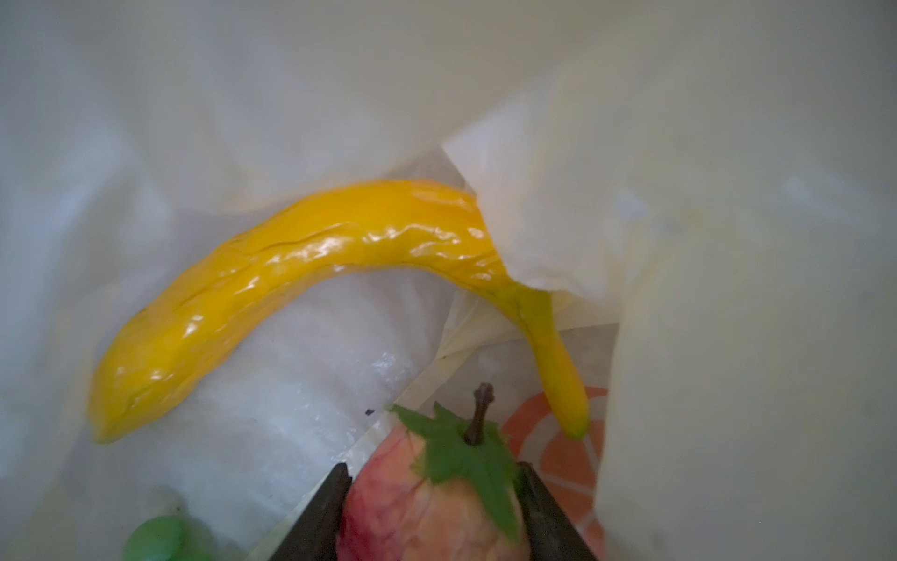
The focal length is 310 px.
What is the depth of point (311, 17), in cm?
14.1
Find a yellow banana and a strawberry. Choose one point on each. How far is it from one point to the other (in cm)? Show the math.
Yellow banana: at (375, 225), depth ≈ 10.1 cm
Strawberry: at (431, 505), depth ≈ 7.0 cm
Difference across the image ≈ 6.7 cm
Depth difference = 10.1 − 7.0 = 3.1 cm
Distance = √(difference across the image² + depth difference²) = √(6.7² + 3.1²) = 7.4 cm
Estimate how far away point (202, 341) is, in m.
0.110
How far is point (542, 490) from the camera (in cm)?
7.7
